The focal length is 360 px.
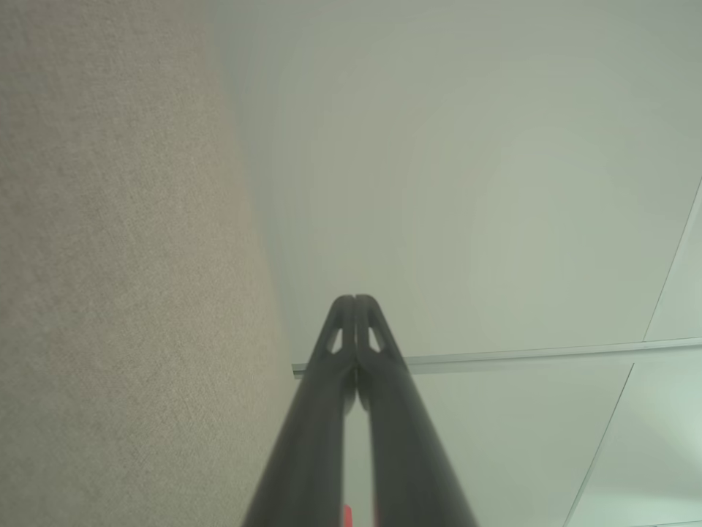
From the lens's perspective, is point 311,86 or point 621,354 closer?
point 311,86

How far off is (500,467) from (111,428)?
131.0 cm

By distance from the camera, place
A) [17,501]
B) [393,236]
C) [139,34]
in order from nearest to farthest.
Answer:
1. [17,501]
2. [139,34]
3. [393,236]

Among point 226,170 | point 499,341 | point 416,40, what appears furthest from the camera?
point 499,341

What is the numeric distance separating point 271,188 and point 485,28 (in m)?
0.49

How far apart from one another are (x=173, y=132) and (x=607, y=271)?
0.88 metres

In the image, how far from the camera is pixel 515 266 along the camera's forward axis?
83.5 centimetres

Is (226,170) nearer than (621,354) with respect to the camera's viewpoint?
Yes

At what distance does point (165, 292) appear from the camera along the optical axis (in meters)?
0.23

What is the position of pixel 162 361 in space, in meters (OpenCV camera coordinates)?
(-0.118, 0.061, 0.224)

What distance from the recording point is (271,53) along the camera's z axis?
662 millimetres

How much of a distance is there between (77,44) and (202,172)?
13.0 centimetres

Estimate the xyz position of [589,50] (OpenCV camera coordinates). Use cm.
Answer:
(43.3, -38.6, 63.8)

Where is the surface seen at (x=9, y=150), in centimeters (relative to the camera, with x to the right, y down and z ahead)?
(-13.6, -4.5, 14.2)

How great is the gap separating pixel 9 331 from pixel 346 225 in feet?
2.25

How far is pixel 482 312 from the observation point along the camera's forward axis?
899 millimetres

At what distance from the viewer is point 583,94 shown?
669 mm

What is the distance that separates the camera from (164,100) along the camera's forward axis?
0.26 metres

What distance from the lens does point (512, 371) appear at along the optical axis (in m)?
0.98

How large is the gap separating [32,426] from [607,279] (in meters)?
0.96

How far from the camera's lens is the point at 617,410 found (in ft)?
3.14

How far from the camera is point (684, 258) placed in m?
0.73
